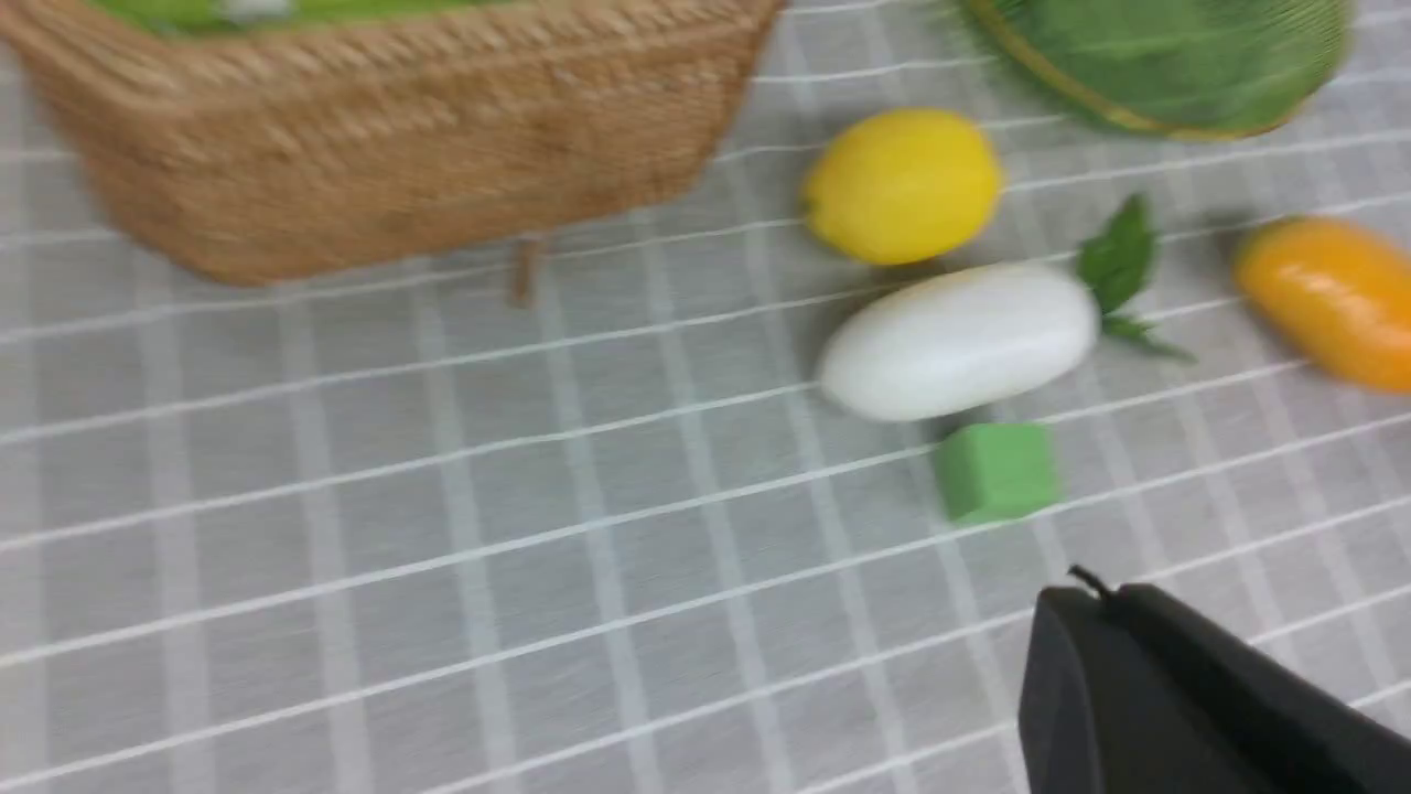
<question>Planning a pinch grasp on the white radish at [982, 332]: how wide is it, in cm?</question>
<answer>5.7 centimeters</answer>
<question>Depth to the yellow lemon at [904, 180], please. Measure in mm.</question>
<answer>417 millimeters</answer>
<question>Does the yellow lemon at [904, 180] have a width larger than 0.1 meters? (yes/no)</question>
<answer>no</answer>
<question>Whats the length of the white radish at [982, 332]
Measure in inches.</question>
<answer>4.7 inches</answer>
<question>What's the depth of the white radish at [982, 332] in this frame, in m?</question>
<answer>0.407 meters</answer>
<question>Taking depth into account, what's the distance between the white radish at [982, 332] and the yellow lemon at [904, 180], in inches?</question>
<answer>2.8 inches</answer>
